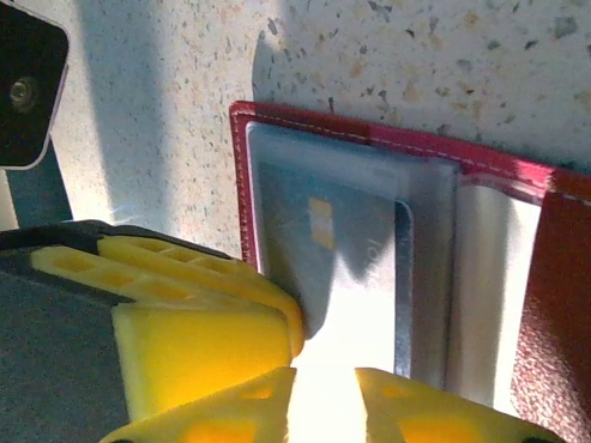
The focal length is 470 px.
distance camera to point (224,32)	0.145 metres
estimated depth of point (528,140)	0.072 metres
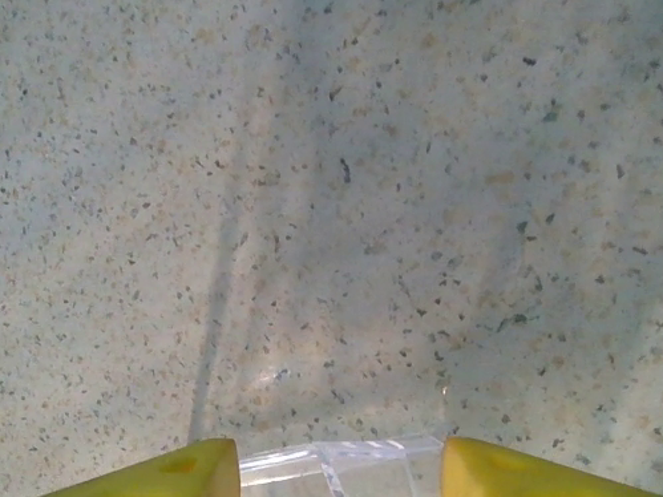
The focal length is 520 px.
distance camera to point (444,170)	0.147 metres
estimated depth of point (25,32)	0.217 metres
